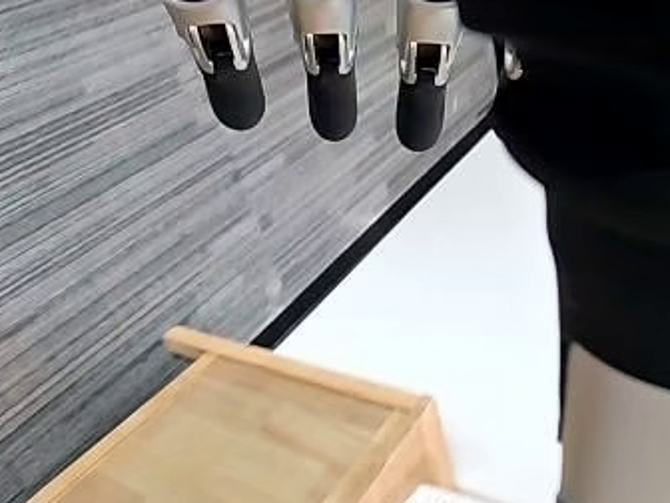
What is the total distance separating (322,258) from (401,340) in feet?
0.647

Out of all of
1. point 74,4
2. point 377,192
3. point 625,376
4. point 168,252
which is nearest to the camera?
point 625,376

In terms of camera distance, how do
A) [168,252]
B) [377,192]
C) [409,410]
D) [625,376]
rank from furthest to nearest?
[377,192] > [168,252] > [409,410] > [625,376]

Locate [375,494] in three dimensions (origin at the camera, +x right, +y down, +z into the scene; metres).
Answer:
(0.031, 0.177, 0.458)

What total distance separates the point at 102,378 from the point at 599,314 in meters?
0.646

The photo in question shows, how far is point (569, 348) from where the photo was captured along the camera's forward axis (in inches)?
2.83

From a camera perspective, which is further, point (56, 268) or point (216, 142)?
point (216, 142)

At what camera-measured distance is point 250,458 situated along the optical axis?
0.512 metres

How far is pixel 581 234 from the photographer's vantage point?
0.209ft

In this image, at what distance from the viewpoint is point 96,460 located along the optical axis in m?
0.569

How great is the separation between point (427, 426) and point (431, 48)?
40.2 cm

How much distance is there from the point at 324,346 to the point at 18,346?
1.054ft

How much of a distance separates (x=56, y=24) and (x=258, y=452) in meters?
0.416

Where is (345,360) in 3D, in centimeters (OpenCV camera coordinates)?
(1.4, 12.7, 73.6)

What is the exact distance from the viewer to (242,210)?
30.25 inches

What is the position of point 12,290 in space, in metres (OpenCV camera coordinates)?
(-0.276, 0.033, 0.582)

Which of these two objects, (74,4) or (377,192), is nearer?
(74,4)

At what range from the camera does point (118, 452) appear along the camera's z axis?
22.47 inches

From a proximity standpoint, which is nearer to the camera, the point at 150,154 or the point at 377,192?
the point at 150,154

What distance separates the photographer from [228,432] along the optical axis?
1.798ft

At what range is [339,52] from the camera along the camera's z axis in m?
0.161

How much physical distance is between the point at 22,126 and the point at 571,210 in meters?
0.601

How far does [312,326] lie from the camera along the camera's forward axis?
0.814 m
